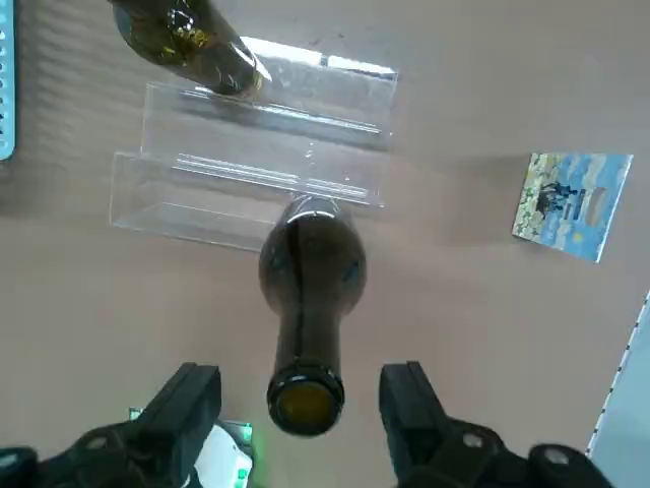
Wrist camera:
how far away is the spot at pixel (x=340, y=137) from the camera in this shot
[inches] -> 21.6 inches
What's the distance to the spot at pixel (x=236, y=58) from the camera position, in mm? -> 398 millimeters
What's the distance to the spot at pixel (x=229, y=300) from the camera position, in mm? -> 597 millimeters
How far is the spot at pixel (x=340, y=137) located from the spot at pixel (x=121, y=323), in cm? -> 43.5 centimeters
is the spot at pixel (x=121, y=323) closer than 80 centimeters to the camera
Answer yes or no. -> yes
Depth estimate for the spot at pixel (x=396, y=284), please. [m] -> 0.598 meters
